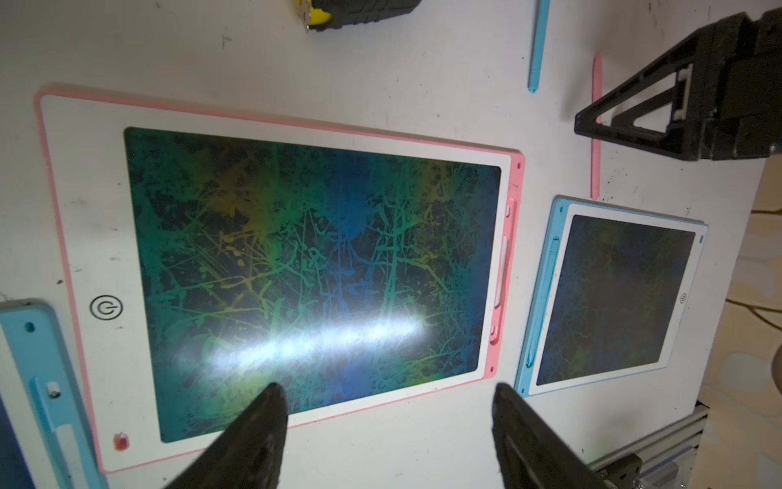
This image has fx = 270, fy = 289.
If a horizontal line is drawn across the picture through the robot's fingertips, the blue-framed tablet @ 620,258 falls above it.
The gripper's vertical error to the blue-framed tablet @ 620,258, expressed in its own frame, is 6.1 centimetres down.
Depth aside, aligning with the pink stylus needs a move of 18.3 centimetres to the right and 11.5 centimetres up.
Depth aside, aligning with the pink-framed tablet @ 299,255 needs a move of 5.7 centimetres to the left and 0.3 centimetres up.
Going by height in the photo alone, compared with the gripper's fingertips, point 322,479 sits lower.
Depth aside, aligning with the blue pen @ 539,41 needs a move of 11.6 centimetres to the right and 12.3 centimetres up.
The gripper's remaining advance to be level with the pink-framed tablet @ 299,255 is 8.9 centimetres.
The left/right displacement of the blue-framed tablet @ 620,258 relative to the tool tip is 25.3 centimetres to the right.
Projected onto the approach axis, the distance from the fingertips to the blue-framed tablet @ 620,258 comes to 19.6 centimetres.
